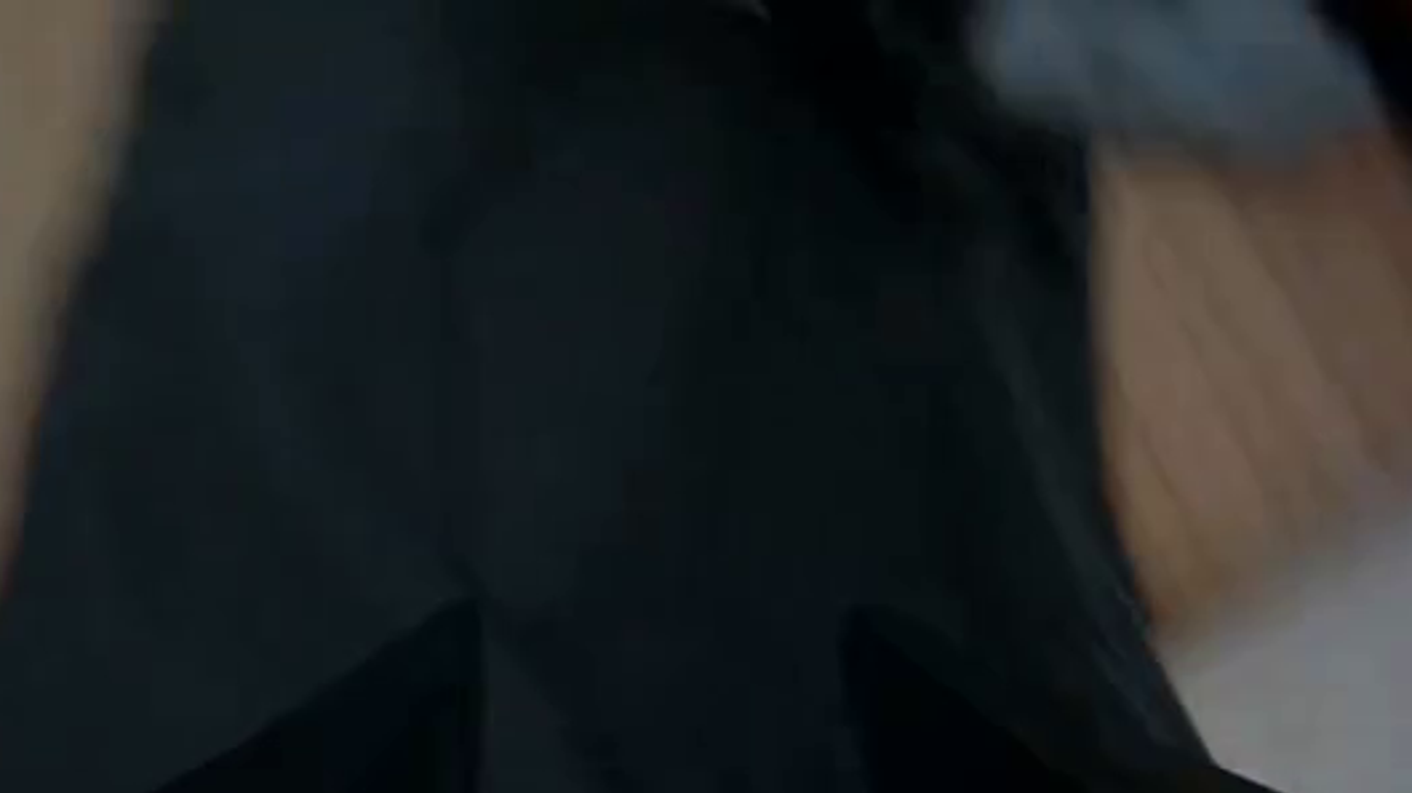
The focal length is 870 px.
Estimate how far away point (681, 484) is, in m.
0.27
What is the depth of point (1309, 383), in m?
0.33
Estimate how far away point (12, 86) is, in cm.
28.6
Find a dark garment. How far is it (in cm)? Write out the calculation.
Location: (575, 332)
Endpoints: (30, 480), (1098, 480)
Span in pixels = 1098 - 30 = 1068 px
Actual span ~ 32.6 cm
Depth = focal length * actual span / span in pixels = 870 * 32.6 / 1068 = 26.6 cm
